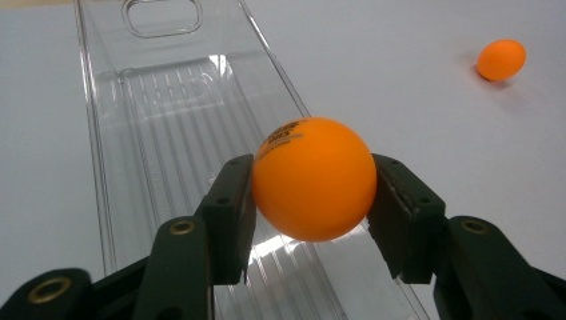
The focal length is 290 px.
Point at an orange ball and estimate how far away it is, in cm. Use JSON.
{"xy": [502, 58], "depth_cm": 28.2}
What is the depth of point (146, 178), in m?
0.20
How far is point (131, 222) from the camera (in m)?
0.18
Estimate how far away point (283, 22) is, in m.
0.31
